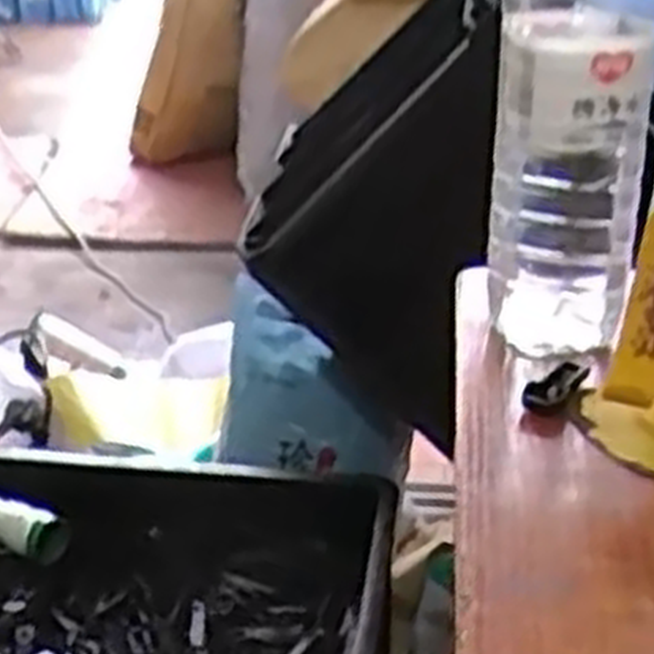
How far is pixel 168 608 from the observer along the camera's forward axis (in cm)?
97.8

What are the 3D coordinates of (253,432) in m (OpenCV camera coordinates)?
(-0.070, 0.100, 1.191)

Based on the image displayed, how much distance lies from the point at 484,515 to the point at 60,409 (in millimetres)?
901

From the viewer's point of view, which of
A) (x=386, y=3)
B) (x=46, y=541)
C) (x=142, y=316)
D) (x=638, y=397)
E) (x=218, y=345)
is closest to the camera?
(x=638, y=397)

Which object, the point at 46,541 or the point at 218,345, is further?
the point at 218,345

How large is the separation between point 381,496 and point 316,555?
0.075m

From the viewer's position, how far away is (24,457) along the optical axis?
111.9 centimetres

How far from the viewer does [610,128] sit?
0.573 meters

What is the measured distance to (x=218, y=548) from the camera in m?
1.053

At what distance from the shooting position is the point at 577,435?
540mm

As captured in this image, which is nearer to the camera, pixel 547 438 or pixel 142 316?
pixel 547 438

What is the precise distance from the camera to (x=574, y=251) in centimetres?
59.6

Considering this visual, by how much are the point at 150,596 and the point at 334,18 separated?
4.181 ft

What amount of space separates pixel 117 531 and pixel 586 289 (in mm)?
595

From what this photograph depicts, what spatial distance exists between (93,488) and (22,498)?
0.200 ft

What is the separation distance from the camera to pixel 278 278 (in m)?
1.018

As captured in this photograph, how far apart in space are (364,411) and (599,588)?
0.692m

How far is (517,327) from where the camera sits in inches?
25.35

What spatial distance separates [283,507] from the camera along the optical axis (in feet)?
3.409

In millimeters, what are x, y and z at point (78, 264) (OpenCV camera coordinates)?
(-472, -116, 2421)

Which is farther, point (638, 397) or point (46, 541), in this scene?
point (46, 541)

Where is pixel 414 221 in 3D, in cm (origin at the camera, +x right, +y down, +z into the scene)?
(5.6, -6.6, 80.6)

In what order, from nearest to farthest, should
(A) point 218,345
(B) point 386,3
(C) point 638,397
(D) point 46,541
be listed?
(C) point 638,397
(D) point 46,541
(A) point 218,345
(B) point 386,3
